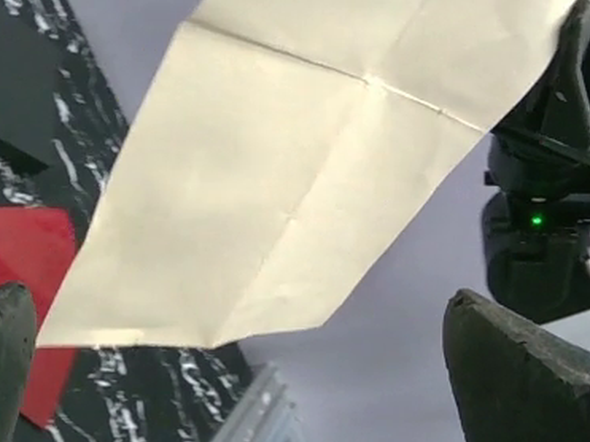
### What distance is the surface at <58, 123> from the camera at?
28.9 in

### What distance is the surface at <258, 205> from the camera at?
8.6 in

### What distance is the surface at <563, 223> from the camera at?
16.6 in

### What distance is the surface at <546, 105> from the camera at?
11.2 in

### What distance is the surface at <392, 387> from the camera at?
36.1 in

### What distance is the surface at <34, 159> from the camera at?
25.5 in

